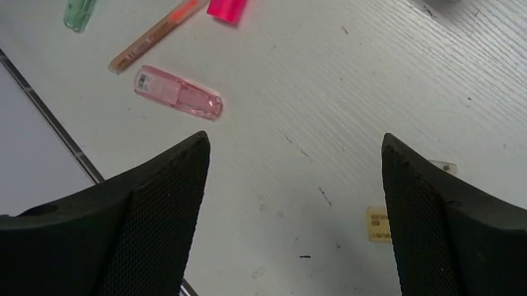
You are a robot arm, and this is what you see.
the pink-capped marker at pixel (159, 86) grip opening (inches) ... 1
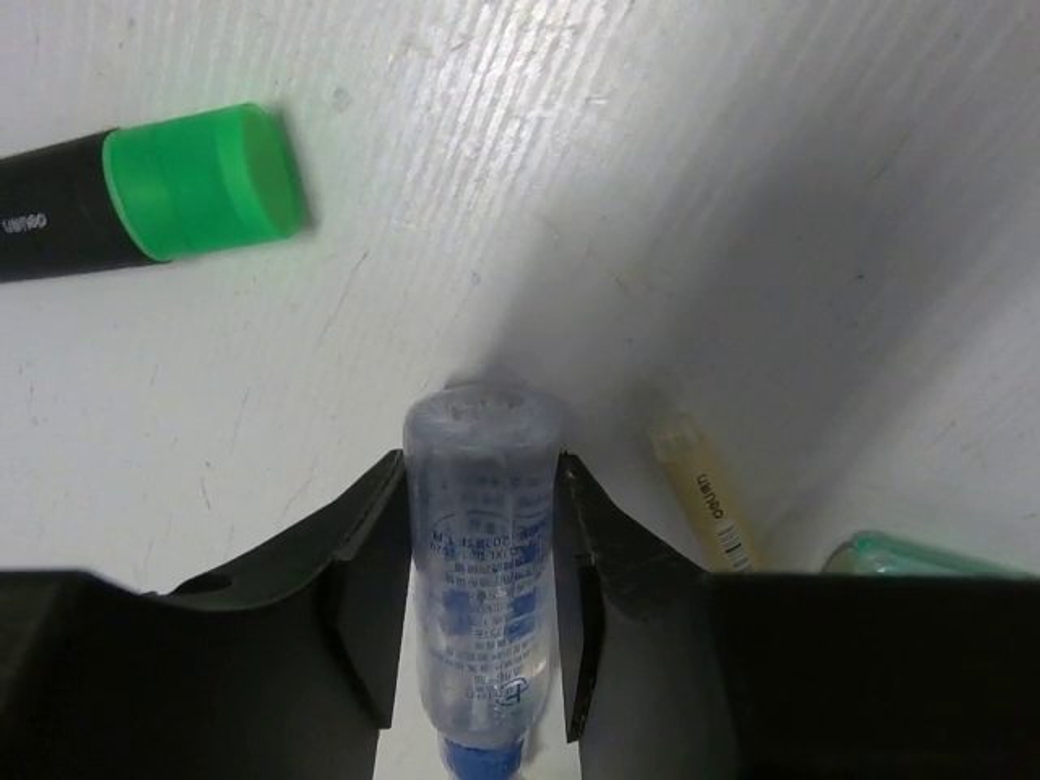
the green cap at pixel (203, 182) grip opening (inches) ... 1
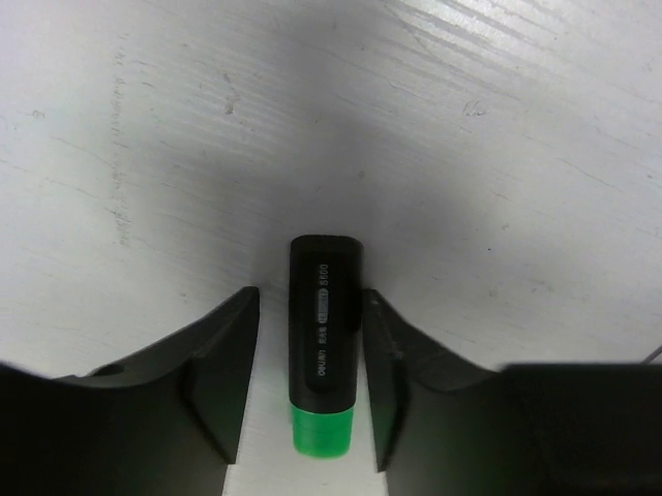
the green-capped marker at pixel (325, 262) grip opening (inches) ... 1
